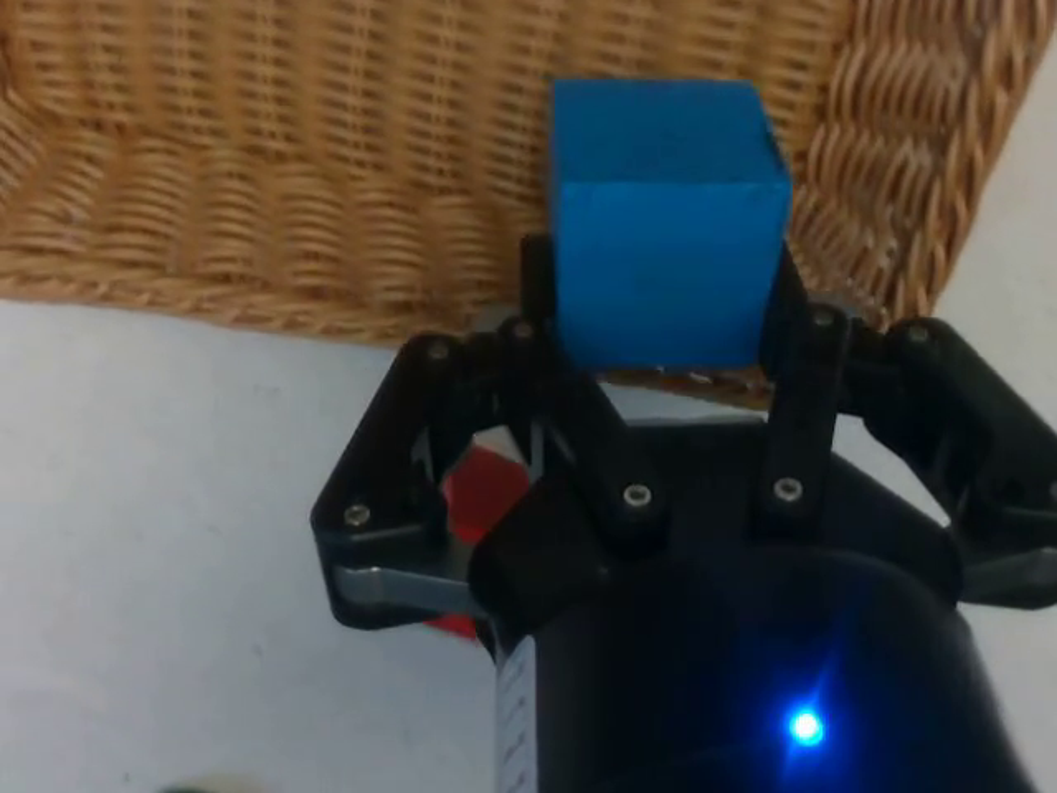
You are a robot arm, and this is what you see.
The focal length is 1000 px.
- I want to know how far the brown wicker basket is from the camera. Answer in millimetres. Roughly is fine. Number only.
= 307
